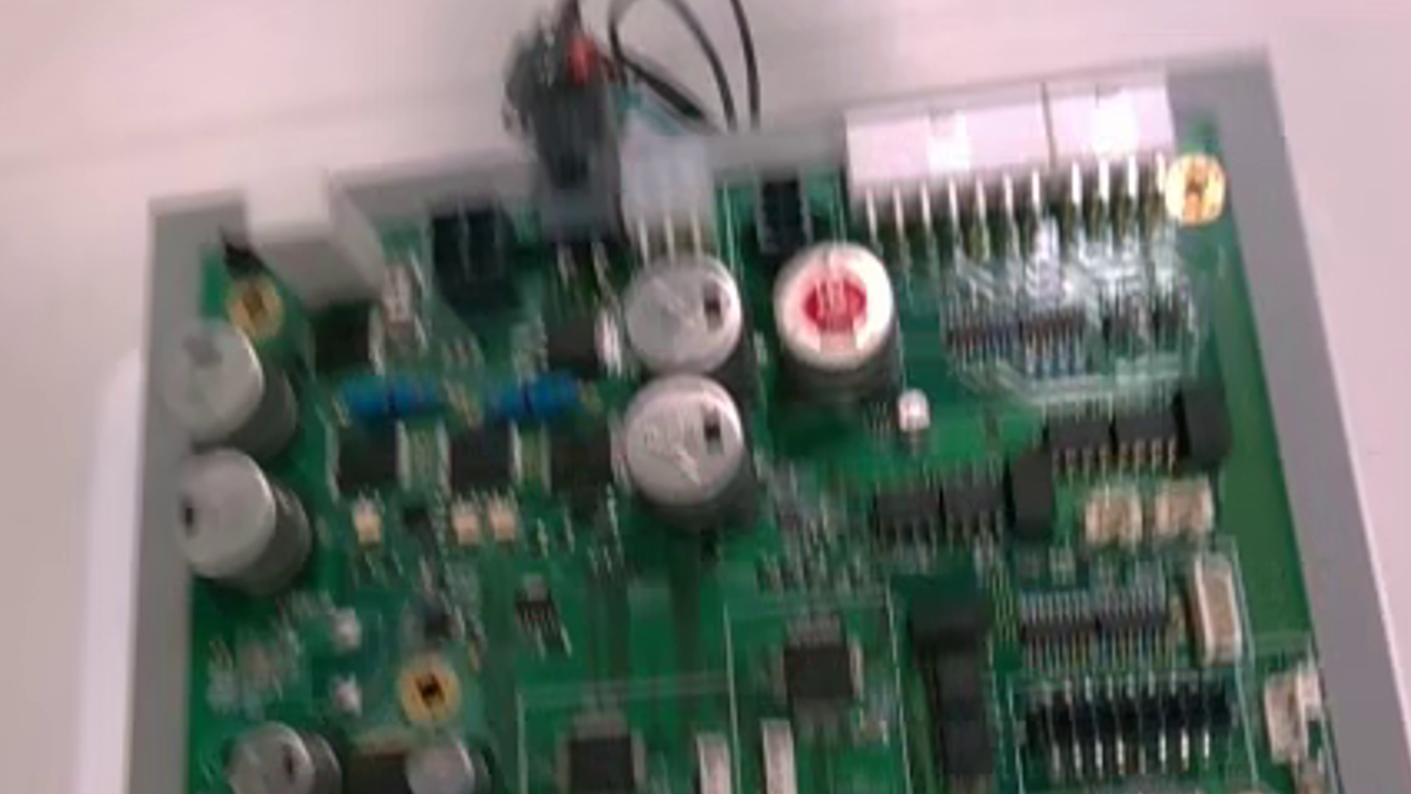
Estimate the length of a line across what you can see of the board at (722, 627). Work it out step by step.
True size ≈ 17.3 cm
Opposite edges: (191, 664), (1304, 587)
Apparent size = √((1304 - 191)² + (664 - 587)²) = 1116 px
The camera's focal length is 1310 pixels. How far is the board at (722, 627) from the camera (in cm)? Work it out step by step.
Depth = focal length · true size / apparent size = 1310 · 17.3 / 1116 = 20.3 cm
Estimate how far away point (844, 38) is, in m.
0.38
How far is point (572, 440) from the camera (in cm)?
21.1
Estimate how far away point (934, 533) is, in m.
0.20
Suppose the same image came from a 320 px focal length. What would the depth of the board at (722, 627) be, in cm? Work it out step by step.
Depth = focal length · true size / apparent size = 320 · 17.3 / 1116 = 5.0 cm
